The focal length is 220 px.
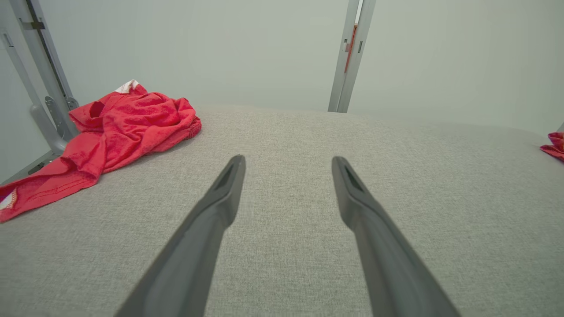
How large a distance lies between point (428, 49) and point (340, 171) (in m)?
0.851

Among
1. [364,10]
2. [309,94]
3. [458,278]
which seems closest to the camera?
[458,278]

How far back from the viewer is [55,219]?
212 millimetres

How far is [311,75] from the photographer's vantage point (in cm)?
75.8

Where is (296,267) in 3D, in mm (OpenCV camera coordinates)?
(13, 106, 193)

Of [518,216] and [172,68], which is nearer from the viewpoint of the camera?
[518,216]

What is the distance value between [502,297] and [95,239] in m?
0.387

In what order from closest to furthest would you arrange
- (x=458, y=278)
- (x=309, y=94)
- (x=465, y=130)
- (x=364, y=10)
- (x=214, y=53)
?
(x=458, y=278)
(x=465, y=130)
(x=364, y=10)
(x=214, y=53)
(x=309, y=94)

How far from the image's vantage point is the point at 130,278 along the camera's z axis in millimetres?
174

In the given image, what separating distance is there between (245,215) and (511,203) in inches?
13.78

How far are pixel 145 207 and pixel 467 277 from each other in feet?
1.098

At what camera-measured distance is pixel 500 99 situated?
798 millimetres

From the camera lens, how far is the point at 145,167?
0.284 metres

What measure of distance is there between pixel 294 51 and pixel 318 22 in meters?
0.114

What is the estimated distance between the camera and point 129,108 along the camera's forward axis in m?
0.328

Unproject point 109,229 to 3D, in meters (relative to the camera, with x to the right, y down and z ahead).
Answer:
(-0.173, 0.079, 0.207)

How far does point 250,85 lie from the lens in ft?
2.550

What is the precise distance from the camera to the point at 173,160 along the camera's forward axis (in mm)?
299

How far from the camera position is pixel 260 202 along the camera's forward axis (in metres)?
0.245

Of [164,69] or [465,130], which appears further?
[164,69]

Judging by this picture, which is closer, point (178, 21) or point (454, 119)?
point (178, 21)

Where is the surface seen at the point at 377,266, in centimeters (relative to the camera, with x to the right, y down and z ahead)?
(2.8, 3.4, 6.1)

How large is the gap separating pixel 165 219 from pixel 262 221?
10.1 cm
